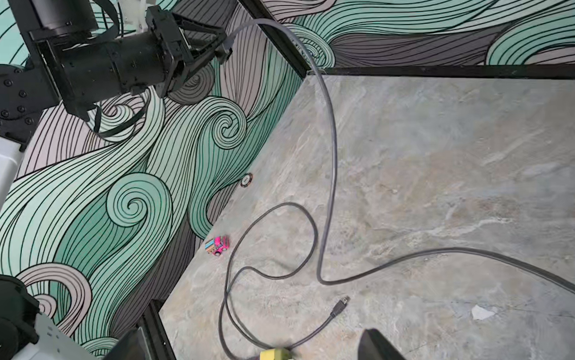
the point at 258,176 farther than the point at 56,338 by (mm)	397
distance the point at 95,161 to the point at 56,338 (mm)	351
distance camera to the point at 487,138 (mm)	475
